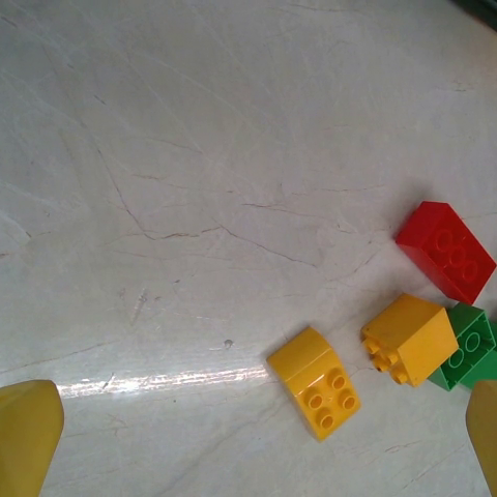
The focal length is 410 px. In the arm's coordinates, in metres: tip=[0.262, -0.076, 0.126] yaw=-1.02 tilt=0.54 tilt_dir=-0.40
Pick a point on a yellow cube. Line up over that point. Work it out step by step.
Yellow cube: at (410, 339)
Where the gripper would land: (159, 295)
Error right in the picture ≈ 0.128 m
Error up in the picture ≈ -0.034 m
Picture right, in the arm's axes = (cos(yaw), sin(yaw)) = (cos(-1.02), sin(-1.02)) = (0.523, -0.852)
Picture up, in the arm's axes = (-sin(yaw), cos(yaw)) = (0.852, 0.523)
Move = error right × picture right + error up × picture up = 0.128 × (0.523, -0.852) + (-0.034) × (0.852, 0.523) = (0.038, -0.127) m
Target = tip + move = (0.262, -0.076) + (0.038, -0.127) = (0.300, -0.203) m
Distance to move = √(0.038² + (-0.127)²) = 0.133 m
Lined up already (within 0.02 m)? 0.133 ≥ 0.02, so no
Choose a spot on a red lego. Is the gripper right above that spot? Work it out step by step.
Red lego: at (436, 238)
Where the gripper would land: (159, 295)
Error right in the picture ≈ 0.152 m
Error up in the picture ≈ 0.020 m
Picture right, in the arm's axes = (cos(yaw), sin(yaw)) = (cos(-1.02), sin(-1.02)) = (0.523, -0.852)
Picture up, in the arm's axes = (-sin(yaw), cos(yaw)) = (0.852, 0.523)
Move = error right × picture right + error up × picture up = 0.152 × (0.523, -0.852) + 0.020 × (0.852, 0.523) = (0.097, -0.119) m
Target = tip + move = (0.262, -0.076) + (0.097, -0.119) = (0.359, -0.195) m
Distance to move = √(0.097² + (-0.119)²) = 0.154 m
Lined up (within 0.02 m)? 0.154 ≥ 0.02, so no
